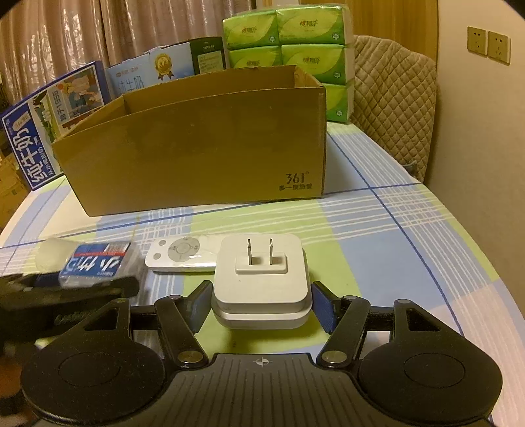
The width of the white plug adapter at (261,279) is 5 centimetres.
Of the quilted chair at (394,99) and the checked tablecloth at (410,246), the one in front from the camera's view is the checked tablecloth.
